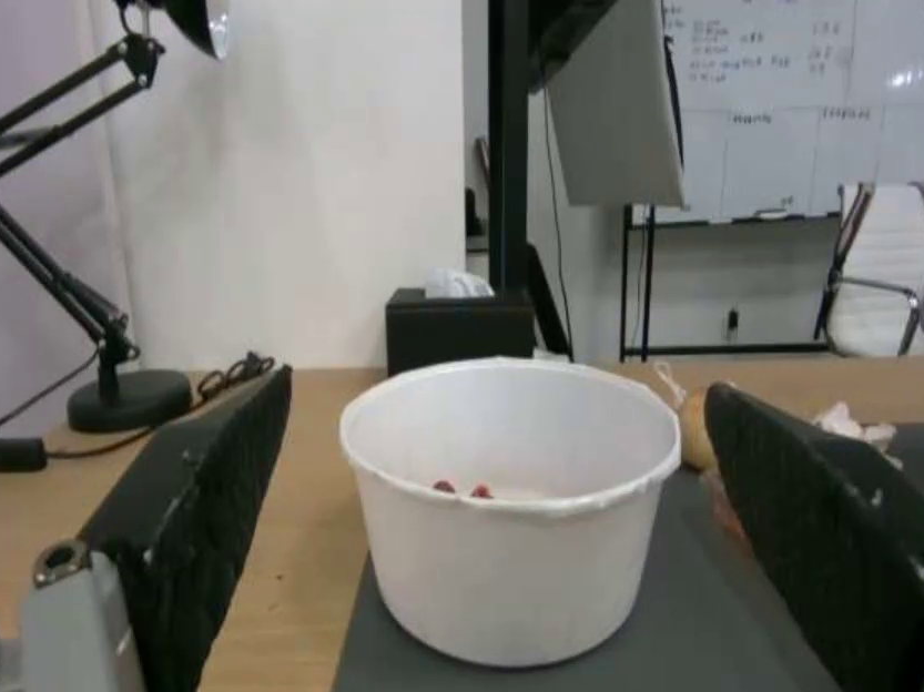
**Question:** How wide does the bowl measure? In centimeters, please. Number only.
**Answer:** 17.2

**Question:** Give me the depth of the bowl. In centimeters, please. Number only.
**Answer:** 26.4

